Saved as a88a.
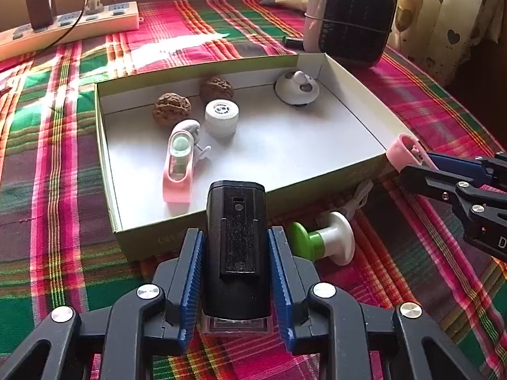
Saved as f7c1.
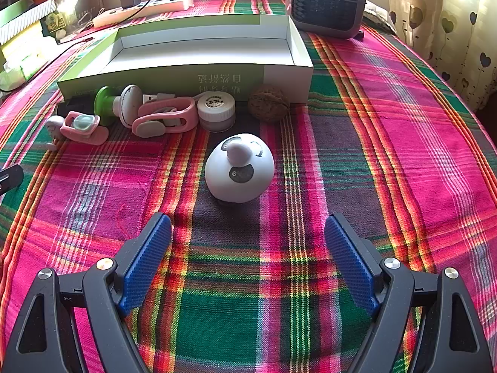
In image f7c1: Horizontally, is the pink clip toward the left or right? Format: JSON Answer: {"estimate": "left"}
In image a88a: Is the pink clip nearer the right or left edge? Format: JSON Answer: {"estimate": "right"}
